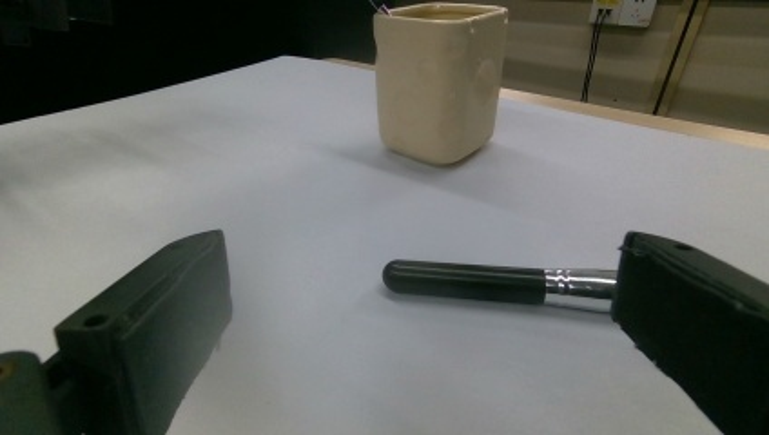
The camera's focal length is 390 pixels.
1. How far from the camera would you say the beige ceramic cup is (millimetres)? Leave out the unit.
267
